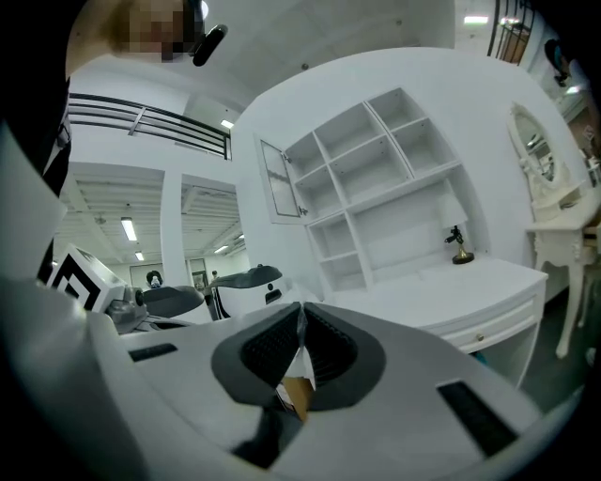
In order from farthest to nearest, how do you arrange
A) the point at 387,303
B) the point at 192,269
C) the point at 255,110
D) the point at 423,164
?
the point at 192,269
the point at 255,110
the point at 423,164
the point at 387,303

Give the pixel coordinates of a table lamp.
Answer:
[457,247]

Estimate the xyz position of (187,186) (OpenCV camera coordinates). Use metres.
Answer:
(-1.741, -0.765, 1.747)

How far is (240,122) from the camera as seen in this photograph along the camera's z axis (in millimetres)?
2065

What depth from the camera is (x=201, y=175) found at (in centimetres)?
159.7

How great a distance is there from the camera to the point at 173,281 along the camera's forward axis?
1.022 meters

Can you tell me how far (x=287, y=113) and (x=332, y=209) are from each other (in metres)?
1.376

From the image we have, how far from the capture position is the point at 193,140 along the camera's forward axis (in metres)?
1.848

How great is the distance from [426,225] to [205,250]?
20.000 ft

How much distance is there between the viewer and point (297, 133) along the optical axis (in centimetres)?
131.4

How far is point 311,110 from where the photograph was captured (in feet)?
3.930

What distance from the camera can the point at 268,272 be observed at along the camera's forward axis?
1.092 metres

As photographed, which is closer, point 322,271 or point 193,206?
point 322,271

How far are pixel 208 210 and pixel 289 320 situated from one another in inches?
136.75

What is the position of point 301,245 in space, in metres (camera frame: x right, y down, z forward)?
(0.003, 0.086, 1.336)

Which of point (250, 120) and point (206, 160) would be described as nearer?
point (206, 160)

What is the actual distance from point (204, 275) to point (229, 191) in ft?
16.839

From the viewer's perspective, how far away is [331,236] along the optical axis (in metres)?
1.109
